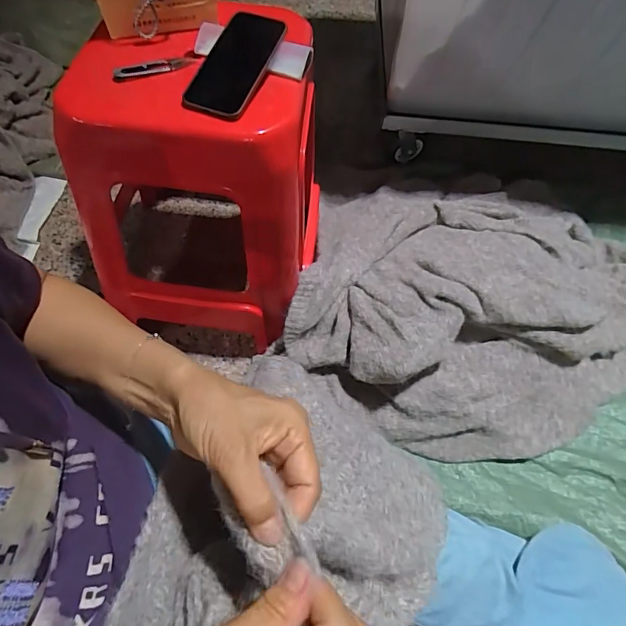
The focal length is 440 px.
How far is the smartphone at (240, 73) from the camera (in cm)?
54.1
